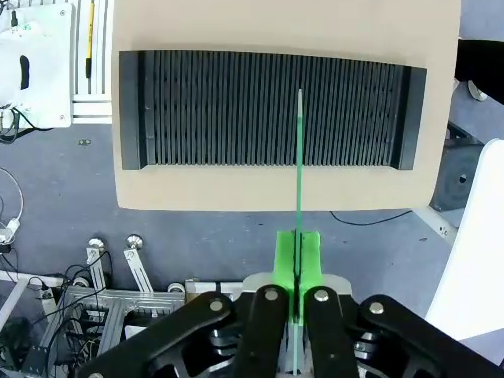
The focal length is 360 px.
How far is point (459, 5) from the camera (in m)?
0.577
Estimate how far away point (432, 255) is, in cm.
189.3
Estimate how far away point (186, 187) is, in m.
0.579
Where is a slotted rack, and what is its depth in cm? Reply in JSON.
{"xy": [272, 112], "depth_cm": 55.2}
